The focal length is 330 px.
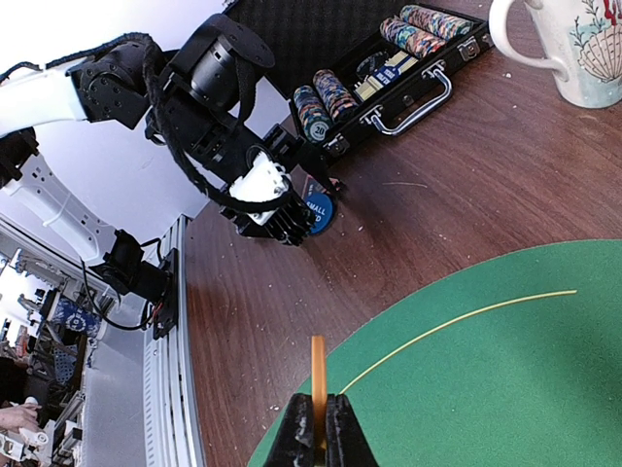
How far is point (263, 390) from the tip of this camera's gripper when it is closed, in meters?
0.235

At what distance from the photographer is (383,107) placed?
0.369 meters

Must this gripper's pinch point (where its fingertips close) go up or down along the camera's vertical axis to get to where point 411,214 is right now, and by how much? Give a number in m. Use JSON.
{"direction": "up", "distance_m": 0.070}

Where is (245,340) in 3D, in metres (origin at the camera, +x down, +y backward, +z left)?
(0.123, -0.354, 0.079)

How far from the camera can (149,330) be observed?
537 mm

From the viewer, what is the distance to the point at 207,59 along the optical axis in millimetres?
223

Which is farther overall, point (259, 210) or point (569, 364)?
point (259, 210)

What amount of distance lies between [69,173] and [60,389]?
2.991 metres

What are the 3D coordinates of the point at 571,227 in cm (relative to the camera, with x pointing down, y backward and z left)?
(-0.3, -18.4, -18.1)

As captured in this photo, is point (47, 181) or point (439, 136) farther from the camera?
point (47, 181)

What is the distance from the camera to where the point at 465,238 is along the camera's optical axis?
9.57 inches

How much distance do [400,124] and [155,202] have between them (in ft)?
1.871

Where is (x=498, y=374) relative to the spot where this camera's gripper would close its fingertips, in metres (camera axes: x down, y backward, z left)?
(0.035, -0.081, -0.113)

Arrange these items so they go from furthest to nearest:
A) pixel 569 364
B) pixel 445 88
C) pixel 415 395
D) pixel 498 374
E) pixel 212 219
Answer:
pixel 212 219 > pixel 445 88 > pixel 415 395 > pixel 498 374 > pixel 569 364

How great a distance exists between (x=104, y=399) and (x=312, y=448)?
732 mm

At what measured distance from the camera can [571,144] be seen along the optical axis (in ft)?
0.686

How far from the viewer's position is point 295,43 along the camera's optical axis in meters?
0.512

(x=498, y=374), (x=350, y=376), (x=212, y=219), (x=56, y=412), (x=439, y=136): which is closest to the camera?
(x=498, y=374)

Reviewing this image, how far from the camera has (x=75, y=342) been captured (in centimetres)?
262.2

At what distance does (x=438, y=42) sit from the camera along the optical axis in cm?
33.7

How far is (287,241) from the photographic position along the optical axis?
26.2cm

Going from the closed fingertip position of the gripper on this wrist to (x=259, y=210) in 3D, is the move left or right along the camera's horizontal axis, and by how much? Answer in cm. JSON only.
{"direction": "left", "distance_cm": 4.4}

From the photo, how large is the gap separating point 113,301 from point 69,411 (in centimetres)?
35.2

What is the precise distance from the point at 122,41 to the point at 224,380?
0.370m

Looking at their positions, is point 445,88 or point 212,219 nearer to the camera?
point 445,88

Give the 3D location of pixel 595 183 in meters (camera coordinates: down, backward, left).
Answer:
(-0.036, -0.183, -0.208)

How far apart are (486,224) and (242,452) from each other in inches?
12.01
